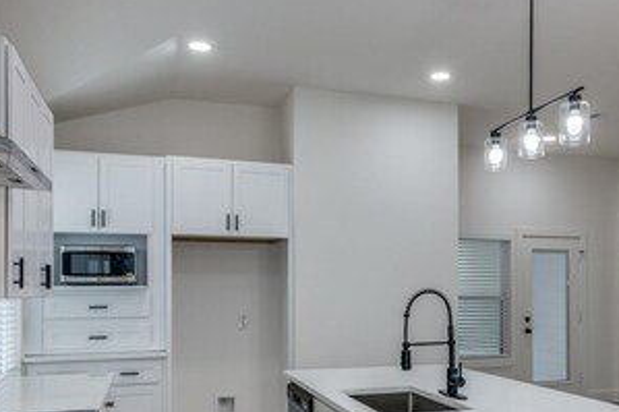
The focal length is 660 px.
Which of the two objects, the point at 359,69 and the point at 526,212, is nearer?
the point at 359,69

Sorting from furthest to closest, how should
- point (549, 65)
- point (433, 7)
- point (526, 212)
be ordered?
point (526, 212), point (549, 65), point (433, 7)

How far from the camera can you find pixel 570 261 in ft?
23.9

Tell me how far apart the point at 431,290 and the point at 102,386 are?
2726 millimetres

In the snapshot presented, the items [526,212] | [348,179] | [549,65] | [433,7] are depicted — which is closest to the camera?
[433,7]

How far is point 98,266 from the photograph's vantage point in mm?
4939

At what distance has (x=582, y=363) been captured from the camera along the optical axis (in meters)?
7.16

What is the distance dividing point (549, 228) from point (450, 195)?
7.45ft

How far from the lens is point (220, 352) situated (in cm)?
569

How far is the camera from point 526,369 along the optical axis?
695 cm

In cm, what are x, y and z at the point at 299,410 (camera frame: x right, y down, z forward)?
(-5, 110, 348)

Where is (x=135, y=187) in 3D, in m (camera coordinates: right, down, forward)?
(-1.27, -0.12, 5.12)

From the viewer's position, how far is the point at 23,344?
482cm

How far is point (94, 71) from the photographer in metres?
4.61

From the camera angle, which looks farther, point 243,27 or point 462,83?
point 462,83

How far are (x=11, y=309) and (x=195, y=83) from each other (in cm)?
211

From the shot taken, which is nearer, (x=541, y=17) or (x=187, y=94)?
(x=541, y=17)

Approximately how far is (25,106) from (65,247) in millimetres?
2313

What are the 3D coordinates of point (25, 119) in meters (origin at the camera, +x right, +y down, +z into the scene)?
(-1.12, -0.34, 2.84)

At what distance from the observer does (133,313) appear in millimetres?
5070

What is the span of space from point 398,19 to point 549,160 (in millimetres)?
4089

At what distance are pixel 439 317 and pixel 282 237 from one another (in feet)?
5.03

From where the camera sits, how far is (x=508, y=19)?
3.87m
